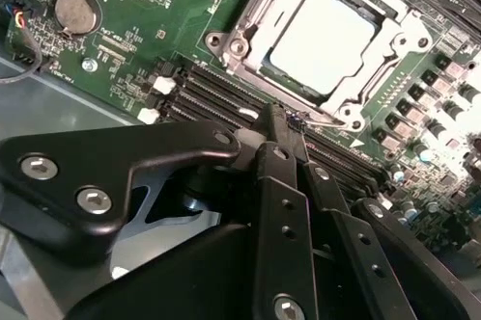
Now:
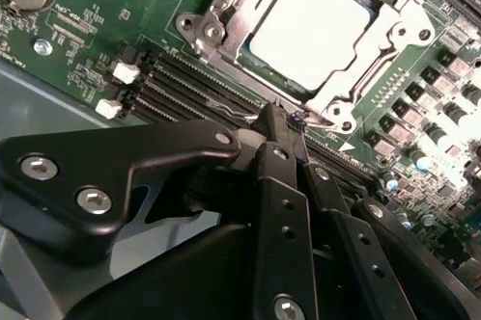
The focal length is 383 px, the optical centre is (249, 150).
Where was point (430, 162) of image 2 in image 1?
[432, 154]
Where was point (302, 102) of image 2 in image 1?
[317, 105]
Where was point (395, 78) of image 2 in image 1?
[398, 81]
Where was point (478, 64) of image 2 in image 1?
[471, 66]
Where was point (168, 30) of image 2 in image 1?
[198, 46]
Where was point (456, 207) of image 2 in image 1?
[457, 195]
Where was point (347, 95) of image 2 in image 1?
[356, 98]
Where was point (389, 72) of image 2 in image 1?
[393, 76]
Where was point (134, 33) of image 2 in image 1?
[169, 50]
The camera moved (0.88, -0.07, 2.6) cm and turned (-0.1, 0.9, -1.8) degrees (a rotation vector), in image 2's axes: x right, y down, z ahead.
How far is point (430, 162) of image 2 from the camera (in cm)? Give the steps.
Same point in image 1: (432, 154)
Lens distortion: small
Corrected for the turn = (432, 154) rotated by (0.1, -0.9, 1.8) degrees = (424, 159)
Shift in x = 424 - 430 = -6 px, too small to triangulate
Depth by eye: about 20.8 cm
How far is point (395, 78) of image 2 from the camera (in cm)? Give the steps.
Same point in image 1: (398, 81)
Lens distortion: small
Corrected for the turn = (398, 81) rotated by (0.1, -0.9, 1.8) degrees = (393, 85)
Shift in y = 85 - 78 = 7 px, too small to triangulate
Depth by eye: about 18.6 cm
